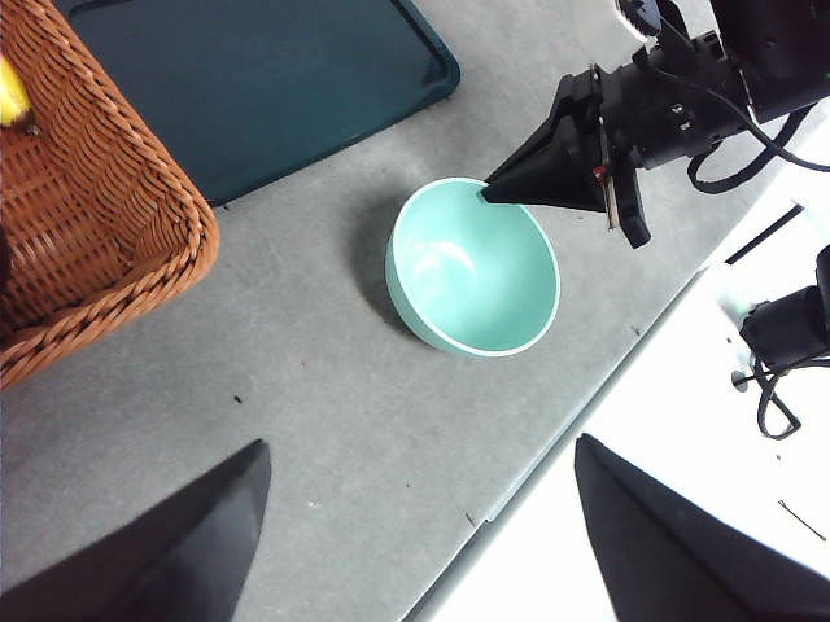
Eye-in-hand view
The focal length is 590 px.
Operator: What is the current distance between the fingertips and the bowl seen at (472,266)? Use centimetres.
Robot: approximately 31.7 cm
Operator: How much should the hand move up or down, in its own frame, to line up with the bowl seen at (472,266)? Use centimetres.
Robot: down: 4.9 cm
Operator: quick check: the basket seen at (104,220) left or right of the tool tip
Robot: left
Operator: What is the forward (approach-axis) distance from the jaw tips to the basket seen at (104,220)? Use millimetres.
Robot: approximately 216 mm
